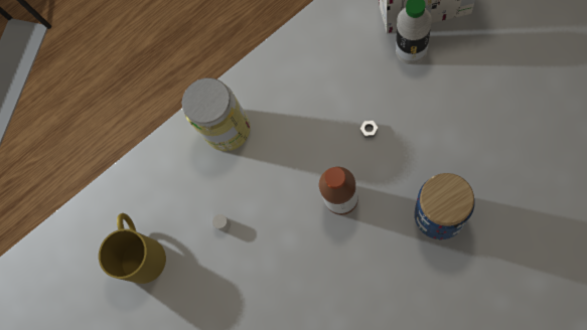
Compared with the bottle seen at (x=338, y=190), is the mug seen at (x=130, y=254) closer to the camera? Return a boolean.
false
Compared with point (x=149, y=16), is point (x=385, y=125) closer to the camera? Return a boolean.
true
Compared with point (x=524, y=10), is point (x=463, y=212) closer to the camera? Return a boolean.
true
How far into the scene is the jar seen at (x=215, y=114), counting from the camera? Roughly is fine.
89 cm
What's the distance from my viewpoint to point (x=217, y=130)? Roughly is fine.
91 cm
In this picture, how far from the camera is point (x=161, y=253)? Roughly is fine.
95 cm
